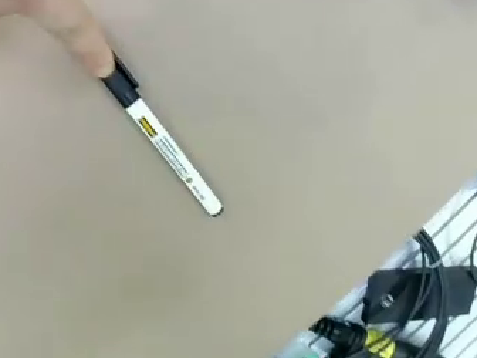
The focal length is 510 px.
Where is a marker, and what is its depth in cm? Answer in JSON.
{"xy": [119, 81], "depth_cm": 28.9}
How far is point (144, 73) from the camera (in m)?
0.297
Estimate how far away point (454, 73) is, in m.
0.311
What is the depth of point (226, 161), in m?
0.321
